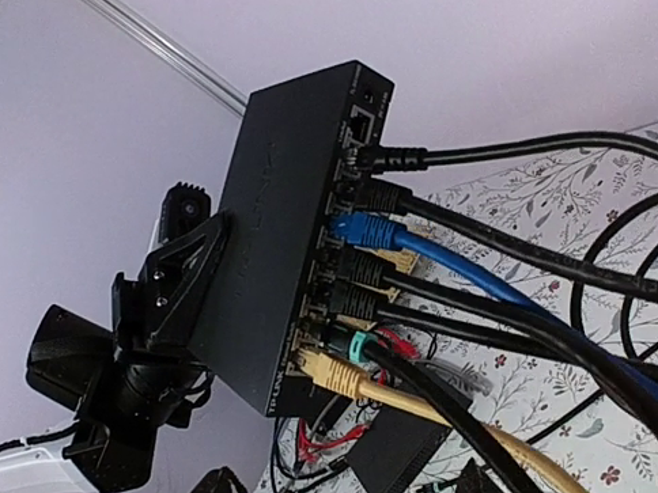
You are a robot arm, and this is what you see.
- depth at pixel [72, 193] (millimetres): 697
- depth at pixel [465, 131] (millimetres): 673
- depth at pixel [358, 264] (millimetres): 177
